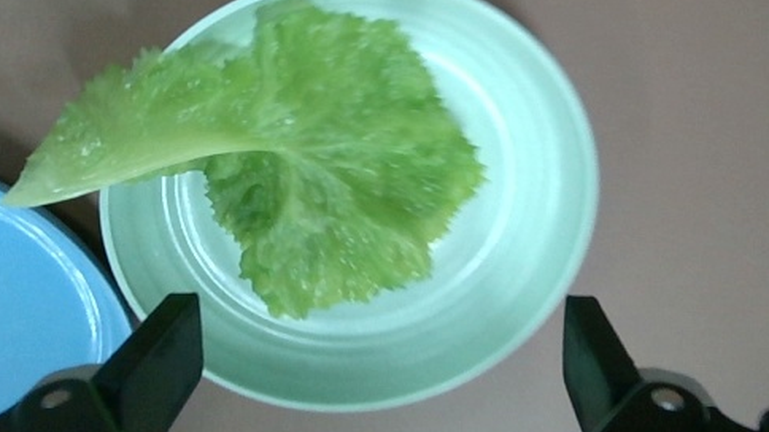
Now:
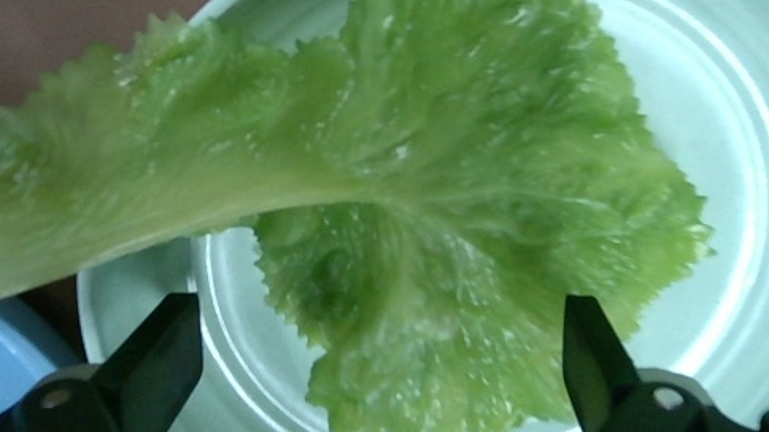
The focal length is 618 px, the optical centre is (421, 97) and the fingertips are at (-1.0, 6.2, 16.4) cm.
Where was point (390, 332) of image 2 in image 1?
[285, 228]
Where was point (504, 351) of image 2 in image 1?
[361, 245]
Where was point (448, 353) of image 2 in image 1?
[327, 246]
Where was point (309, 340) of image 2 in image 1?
[240, 243]
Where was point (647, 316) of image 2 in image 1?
[453, 222]
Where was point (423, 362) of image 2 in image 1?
[310, 251]
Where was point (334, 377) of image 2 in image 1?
[253, 257]
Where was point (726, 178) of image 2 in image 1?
[490, 136]
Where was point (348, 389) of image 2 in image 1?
[262, 264]
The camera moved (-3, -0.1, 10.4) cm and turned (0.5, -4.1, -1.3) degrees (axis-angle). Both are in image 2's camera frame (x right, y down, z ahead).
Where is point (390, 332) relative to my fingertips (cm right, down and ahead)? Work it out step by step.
In image 1: (285, 228)
Lens distortion: small
Without the rotation = (285, 228) rotated by (-0.5, 4.1, 1.3) degrees = (328, 229)
Shift in y = 229 - 332 = -103 px
Pixels from centre = 229 - 97 = 132 px
Depth = (focal length · move down - pixels from centre · move ahead) / shift = (618 · (-0.1) - 132 · 10.4) / (-103) = (-61.8 - 1372.8) / (-103) = -1434.6 / (-103) = 13.9 cm
Right of the camera = (x - centre x) · depth / focal length = (390 - 421) · 13.9 / 618 = -0.7 cm
Down from the camera = (y - centre y) · depth / focal length = (332 - 97) · 13.9 / 618 = 5.3 cm
Offset = (right, down, depth) - fingertips = (-0.7, 5.3, 13.9) - (-1.0, 6.2, 16.4) = (0.3, -0.9, -2.5) cm
Between the fingers? maybe
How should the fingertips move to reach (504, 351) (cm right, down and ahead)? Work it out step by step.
In image 1: (361, 245)
Lens distortion: small
Without the rotation = (361, 245) rotated by (-0.5, 4.1, 1.3) degrees = (402, 249)
Shift in x = 402 - 504 = -102 px
Pixels from centre = 402 - 421 = -19 px
Depth = (focal length · move right - pixels from centre · move ahead) / shift = (618 · (-3) - (-19) · 10.4) / (-102) = (-1854 - (-197.6)) / (-102) = -1656.4 / (-102) = 16.2 cm
Right of the camera = (x - centre x) · depth / focal length = (504 - 421) · 16.2 / 618 = 2.2 cm
Down from the camera = (y - centre y) · depth / focal length = (351 - 97) · 16.2 / 618 = 6.7 cm
Offset = (right, down, depth) - fingertips = (2.2, 6.7, 16.2) - (-1.0, 6.2, 16.4) = (3.2, 0.5, -0.2) cm
Between the fingers? maybe
